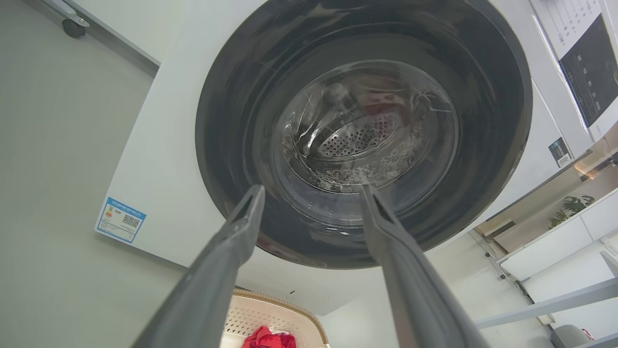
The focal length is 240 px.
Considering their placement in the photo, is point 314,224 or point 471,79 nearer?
point 471,79

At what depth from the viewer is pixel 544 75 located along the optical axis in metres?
0.289

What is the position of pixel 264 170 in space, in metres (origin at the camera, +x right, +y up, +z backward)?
(-0.074, 0.021, -0.387)

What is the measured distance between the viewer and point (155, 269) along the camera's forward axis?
48.6cm

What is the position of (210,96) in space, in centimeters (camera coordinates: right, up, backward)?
(-12.7, 11.1, -29.9)

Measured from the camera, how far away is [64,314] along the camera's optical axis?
33.8cm

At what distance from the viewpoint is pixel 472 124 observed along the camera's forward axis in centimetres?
34.3

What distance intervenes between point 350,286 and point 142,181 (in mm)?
539

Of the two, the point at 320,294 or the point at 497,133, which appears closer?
the point at 497,133

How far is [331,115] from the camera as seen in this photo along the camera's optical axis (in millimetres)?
369

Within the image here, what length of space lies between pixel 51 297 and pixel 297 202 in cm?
41.9

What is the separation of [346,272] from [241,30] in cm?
53.8

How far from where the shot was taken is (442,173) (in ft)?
1.335

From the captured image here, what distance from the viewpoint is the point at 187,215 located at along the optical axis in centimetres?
45.0

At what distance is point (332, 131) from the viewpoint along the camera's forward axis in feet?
1.271

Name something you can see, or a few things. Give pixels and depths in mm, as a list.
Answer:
- basket (285,316): 517 mm

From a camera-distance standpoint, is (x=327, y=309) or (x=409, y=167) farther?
(x=327, y=309)

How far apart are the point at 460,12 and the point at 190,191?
0.457 m
